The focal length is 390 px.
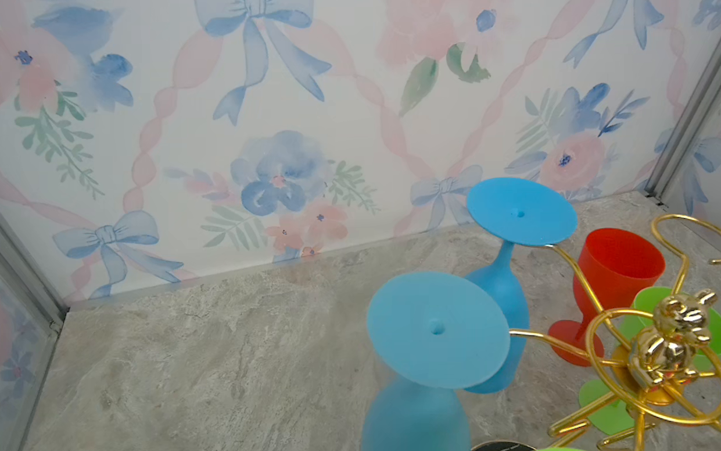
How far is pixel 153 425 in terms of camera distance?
18.56 inches

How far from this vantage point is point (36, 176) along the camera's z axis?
528mm

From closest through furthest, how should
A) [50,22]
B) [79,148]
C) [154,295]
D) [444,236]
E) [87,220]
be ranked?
[50,22] < [79,148] < [87,220] < [154,295] < [444,236]

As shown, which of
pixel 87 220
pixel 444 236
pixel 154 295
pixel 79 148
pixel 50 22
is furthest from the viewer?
pixel 444 236

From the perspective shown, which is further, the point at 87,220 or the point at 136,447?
the point at 87,220

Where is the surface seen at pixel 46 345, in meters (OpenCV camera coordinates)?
(-0.489, 0.177, 0.605)

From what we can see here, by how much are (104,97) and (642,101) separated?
2.866 feet

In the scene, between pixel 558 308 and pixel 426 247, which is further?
pixel 426 247

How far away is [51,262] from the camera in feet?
1.971

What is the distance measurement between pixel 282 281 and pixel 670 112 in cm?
79.4

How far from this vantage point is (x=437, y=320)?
20.9 cm

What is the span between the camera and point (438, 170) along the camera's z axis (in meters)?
0.699

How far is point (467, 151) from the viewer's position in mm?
695

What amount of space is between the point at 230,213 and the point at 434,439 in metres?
0.499

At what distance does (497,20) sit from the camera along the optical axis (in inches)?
22.97

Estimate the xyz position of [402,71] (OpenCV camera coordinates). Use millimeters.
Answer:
(63, -209, 589)

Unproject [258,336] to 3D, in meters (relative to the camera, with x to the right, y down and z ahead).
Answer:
(-0.149, 0.153, 0.567)

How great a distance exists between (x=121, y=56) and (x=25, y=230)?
0.937 ft

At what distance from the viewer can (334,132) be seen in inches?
24.07

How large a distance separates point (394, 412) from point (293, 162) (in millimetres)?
448

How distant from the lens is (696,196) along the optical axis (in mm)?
784

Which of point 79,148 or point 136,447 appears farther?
point 79,148

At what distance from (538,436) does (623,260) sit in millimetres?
228
